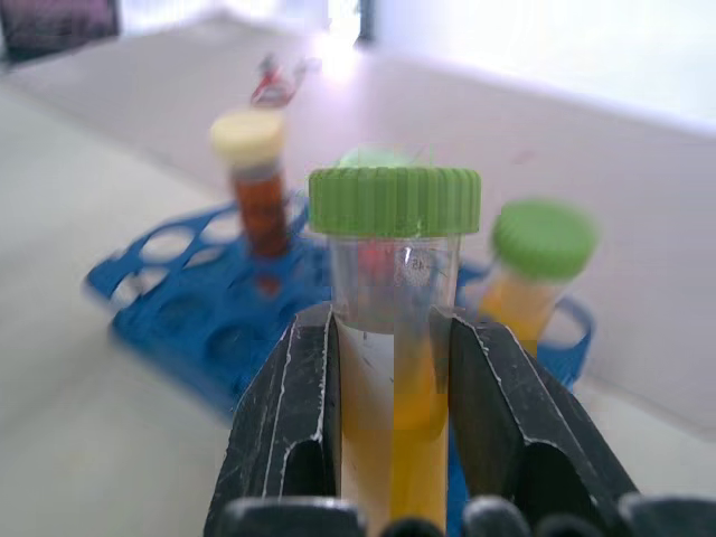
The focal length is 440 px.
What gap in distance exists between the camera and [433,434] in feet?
0.291

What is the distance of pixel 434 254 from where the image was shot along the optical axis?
7.9 centimetres

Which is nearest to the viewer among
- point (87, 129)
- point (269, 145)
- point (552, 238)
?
point (552, 238)

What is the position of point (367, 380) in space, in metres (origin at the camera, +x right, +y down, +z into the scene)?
(0.003, 0.021, 0.083)

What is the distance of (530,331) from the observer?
0.603 feet

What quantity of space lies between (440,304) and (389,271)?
0.013 metres

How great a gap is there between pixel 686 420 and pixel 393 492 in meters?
0.218

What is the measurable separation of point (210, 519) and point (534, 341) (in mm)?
167

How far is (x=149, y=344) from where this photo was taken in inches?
8.50

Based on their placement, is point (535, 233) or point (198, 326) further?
point (198, 326)

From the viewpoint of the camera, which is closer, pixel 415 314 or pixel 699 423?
pixel 415 314

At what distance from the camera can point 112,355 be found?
0.831ft

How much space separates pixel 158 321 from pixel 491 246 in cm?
16.1

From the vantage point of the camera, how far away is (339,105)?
1.654ft

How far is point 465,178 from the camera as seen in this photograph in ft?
0.258

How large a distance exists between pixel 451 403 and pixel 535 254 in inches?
3.30

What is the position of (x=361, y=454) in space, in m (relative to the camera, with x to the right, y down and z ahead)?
(0.002, 0.037, 0.088)

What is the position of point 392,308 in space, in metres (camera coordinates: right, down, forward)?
(0.007, 0.007, 0.079)

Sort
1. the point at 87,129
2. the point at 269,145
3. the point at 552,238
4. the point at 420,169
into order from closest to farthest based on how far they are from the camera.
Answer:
the point at 420,169 < the point at 552,238 < the point at 269,145 < the point at 87,129

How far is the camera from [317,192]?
7.9cm

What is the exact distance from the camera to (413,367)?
0.082 m

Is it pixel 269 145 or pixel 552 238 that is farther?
pixel 269 145

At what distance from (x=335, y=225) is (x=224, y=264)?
186mm
